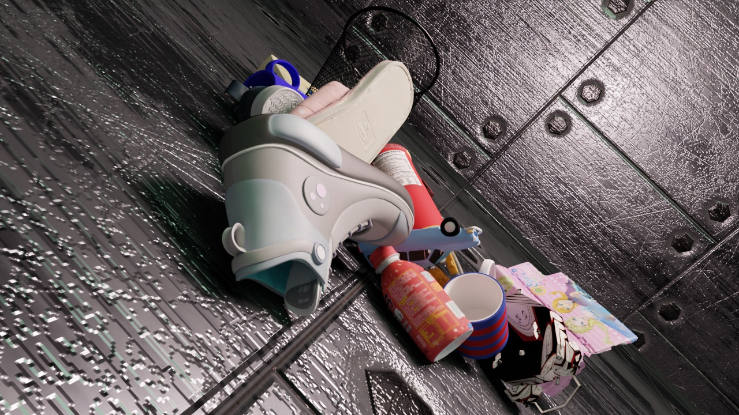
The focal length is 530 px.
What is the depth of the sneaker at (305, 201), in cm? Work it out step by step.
Opposite edges: (300, 117), (300, 315)
Physical span across the line of sight ~ 18.7 cm
Span in the image = 315 - 117 = 198 px
Depth = focal length * physical span / span in the image = 530 * 18.7 / 198 = 50.1 cm
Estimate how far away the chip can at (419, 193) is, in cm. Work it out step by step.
Opposite edges: (380, 151), (431, 265)
Physical span across the line of sight ~ 20.2 cm
Span in the image = sqrt((431 - 380)**2 + (265 - 151)**2) = 125 px
Depth = focal length * physical span / span in the image = 530 * 20.2 / 125 = 85.6 cm
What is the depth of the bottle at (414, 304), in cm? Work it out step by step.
Opposite edges: (376, 248), (454, 350)
Physical span across the line of sight ~ 14.3 cm
Span in the image = sqrt((454 - 376)**2 + (350 - 248)**2) = 128 px
Depth = focal length * physical span / span in the image = 530 * 14.3 / 128 = 59.2 cm
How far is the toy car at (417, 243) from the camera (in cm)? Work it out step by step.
Opposite edges: (364, 258), (478, 227)
Physical span across the line of sight ~ 14.5 cm
Span in the image = sqrt((478 - 364)**2 + (258 - 227)**2) = 118 px
Depth = focal length * physical span / span in the image = 530 * 14.5 / 118 = 65.1 cm
